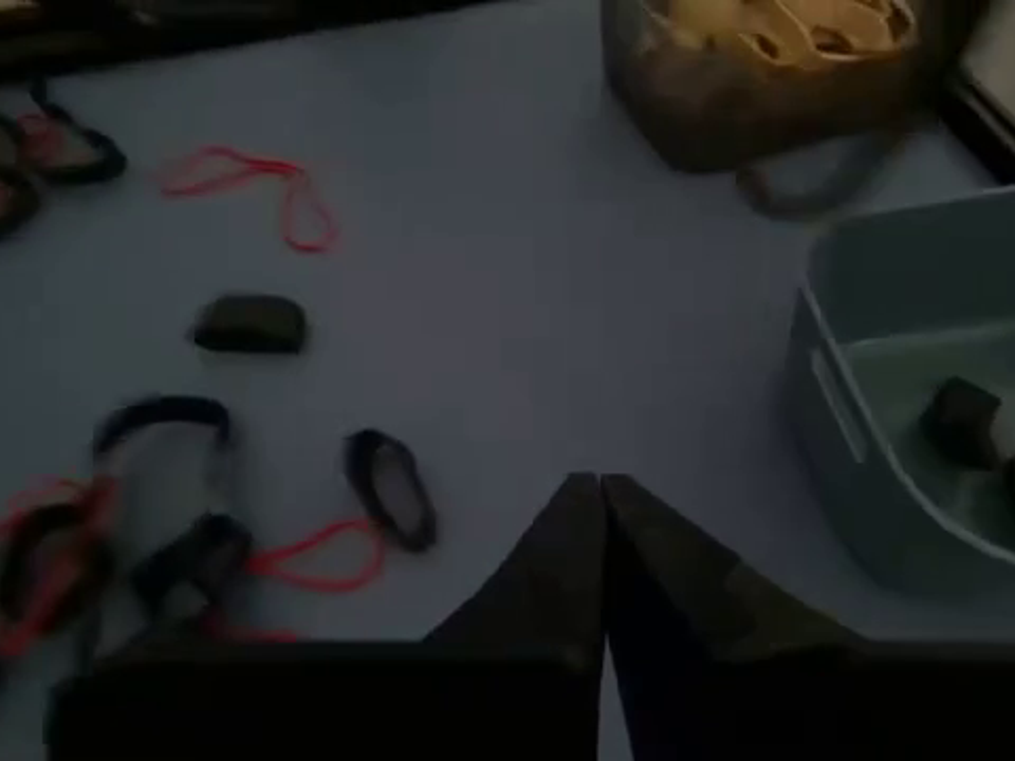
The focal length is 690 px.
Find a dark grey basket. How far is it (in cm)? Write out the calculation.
Position in the image: (766, 77)
Endpoints: (612, 85), (931, 85)
Size in the image = 931 - 612 = 319 px
Real size ~ 19.1 cm
Distance = focal length * real size / size in the image = 690 * 19.1 / 319 = 41.3 cm
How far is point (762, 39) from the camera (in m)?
0.379
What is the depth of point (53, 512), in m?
0.278
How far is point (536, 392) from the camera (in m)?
0.324
